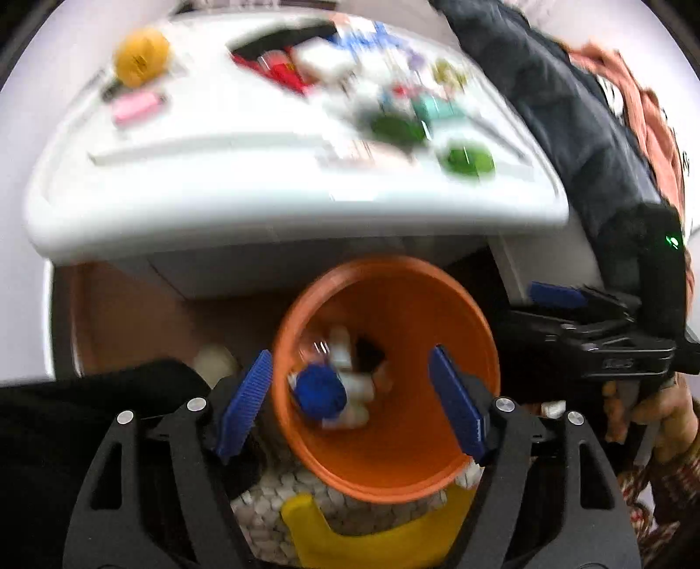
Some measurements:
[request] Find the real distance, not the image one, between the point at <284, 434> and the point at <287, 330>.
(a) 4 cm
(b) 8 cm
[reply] (b) 8 cm
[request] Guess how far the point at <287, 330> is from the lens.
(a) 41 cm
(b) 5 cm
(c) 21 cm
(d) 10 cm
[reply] (c) 21 cm
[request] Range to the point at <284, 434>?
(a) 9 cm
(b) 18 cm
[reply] (b) 18 cm
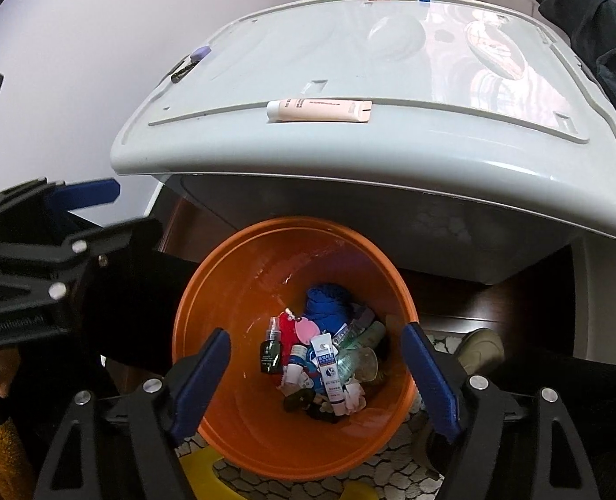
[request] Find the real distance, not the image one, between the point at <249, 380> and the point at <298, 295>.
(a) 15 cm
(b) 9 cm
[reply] (a) 15 cm
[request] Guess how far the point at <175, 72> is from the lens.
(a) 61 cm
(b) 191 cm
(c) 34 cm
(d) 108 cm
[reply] (c) 34 cm
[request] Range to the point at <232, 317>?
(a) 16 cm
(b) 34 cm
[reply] (b) 34 cm
